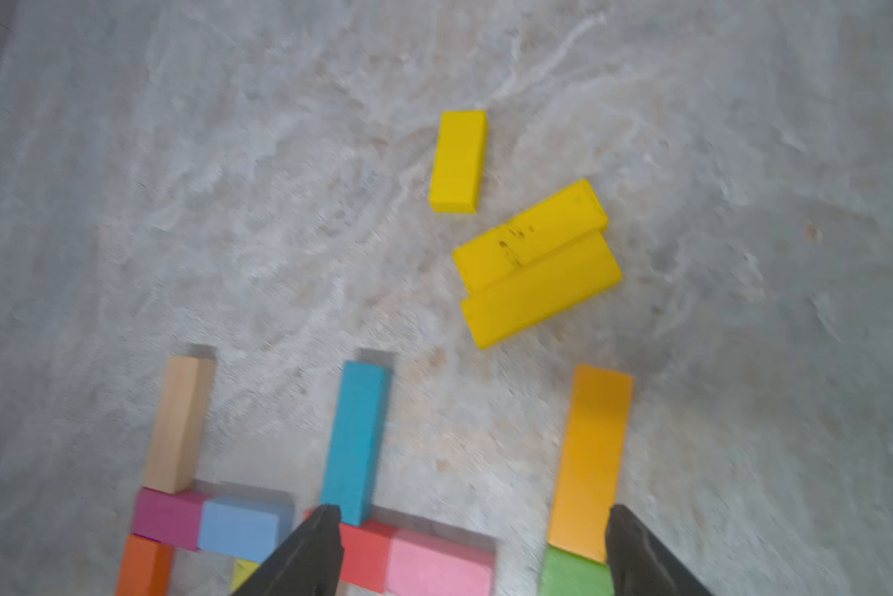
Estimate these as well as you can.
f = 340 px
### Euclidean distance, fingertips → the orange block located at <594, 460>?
About 110 millimeters

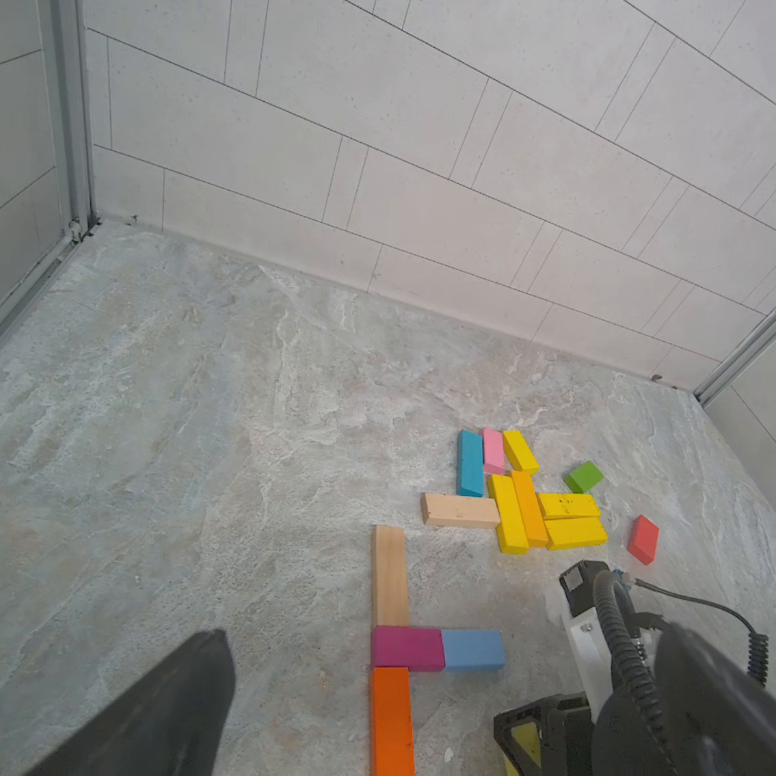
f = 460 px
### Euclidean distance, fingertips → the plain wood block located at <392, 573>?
About 330 millimeters

